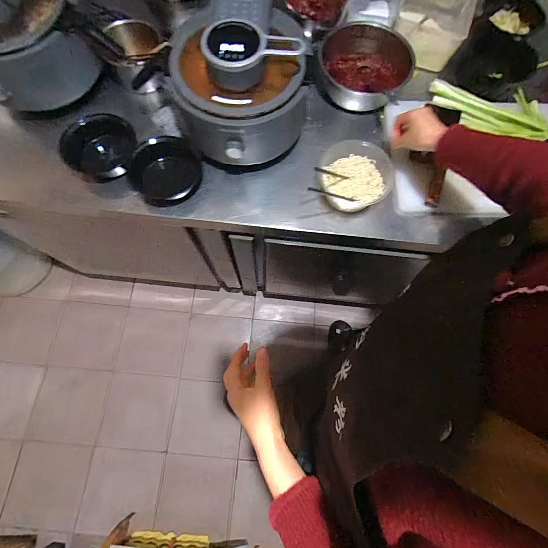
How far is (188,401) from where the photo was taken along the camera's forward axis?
1334 millimetres

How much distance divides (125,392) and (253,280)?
77.4 centimetres

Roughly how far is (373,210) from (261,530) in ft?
4.346

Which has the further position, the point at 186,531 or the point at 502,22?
the point at 186,531

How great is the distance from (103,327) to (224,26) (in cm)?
137.9

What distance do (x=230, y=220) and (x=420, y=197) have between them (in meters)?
0.460

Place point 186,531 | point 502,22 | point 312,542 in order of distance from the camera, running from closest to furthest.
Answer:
point 312,542
point 502,22
point 186,531

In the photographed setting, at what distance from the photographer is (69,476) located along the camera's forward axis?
1.230 m

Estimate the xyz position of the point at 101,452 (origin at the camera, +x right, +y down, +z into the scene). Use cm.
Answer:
(-74.5, 77.1, 127.4)

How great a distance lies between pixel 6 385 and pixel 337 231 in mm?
1589

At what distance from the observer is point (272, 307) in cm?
149.9

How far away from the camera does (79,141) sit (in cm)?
70.4

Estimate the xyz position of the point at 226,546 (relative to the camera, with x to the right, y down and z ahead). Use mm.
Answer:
(-185, 1057, 1140)

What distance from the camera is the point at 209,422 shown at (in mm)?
1322

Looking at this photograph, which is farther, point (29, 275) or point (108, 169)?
point (29, 275)

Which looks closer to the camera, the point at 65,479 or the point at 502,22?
the point at 502,22

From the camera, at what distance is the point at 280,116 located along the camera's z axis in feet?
1.981

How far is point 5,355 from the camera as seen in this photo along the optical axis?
1354 mm

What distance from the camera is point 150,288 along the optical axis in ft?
4.877

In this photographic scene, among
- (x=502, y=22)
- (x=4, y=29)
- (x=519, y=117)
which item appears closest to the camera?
(x=4, y=29)

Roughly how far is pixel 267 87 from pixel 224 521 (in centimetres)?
152.2

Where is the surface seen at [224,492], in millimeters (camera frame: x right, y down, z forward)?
(-208, 921, 1241)

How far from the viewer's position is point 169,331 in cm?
141.5
